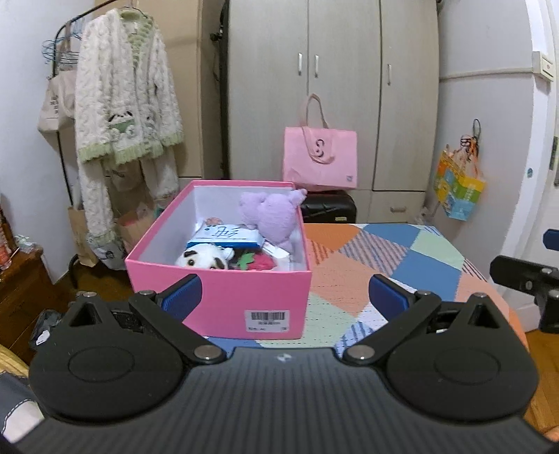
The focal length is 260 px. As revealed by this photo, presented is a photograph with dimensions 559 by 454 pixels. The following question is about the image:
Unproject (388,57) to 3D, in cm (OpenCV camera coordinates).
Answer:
(50.4, -74.8, 99.8)

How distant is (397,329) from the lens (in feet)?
0.219

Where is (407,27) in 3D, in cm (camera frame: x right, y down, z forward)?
(62.0, -92.7, 92.5)

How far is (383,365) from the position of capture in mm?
55

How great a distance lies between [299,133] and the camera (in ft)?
3.549

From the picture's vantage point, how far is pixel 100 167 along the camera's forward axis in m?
0.776

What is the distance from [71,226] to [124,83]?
0.955 metres

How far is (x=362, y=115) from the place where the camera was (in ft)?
3.669

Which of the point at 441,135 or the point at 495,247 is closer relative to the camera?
the point at 495,247

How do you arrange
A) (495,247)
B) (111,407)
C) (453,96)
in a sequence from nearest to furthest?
(111,407) < (495,247) < (453,96)

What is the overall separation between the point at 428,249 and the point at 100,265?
1763 millimetres

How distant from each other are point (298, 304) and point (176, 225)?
9.95 inches

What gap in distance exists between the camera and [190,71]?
1080 mm

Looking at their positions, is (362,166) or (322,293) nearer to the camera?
(322,293)

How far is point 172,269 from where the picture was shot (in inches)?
9.62

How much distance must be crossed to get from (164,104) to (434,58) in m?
1.343

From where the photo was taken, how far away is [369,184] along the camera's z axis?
1265 millimetres

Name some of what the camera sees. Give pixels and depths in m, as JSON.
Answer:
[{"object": "black suitcase", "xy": [328, 210], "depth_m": 1.053}, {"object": "flat blue-and-white packet", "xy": [225, 238], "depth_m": 0.407}, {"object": "pale grey wardrobe", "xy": [332, 87], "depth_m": 1.059}, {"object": "barcode label", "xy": [267, 321], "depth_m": 0.277}, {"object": "pink tote bag", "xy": [320, 159], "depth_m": 1.075}, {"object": "small black-and-white panda plush", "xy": [204, 258], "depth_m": 0.338}]
